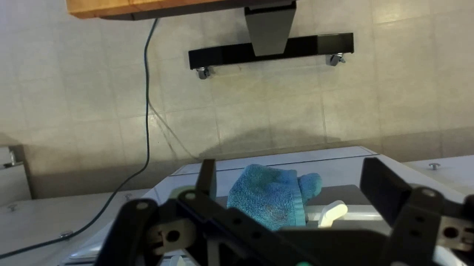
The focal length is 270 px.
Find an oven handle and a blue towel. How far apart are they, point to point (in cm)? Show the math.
Oven handle: pixel (356, 213), depth ≈ 40.4 cm
Blue towel: pixel (264, 199), depth ≈ 41.7 cm
Difference in the image plane ≈ 13.6 cm
Depth difference = 41.7 − 40.4 = 1.3 cm
Distance = √(difference in the image plane² + depth difference²) = √(13.6² + 1.3²) = 13.7 cm
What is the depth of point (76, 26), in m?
1.22
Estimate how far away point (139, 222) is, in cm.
9.7
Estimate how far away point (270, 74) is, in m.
1.13
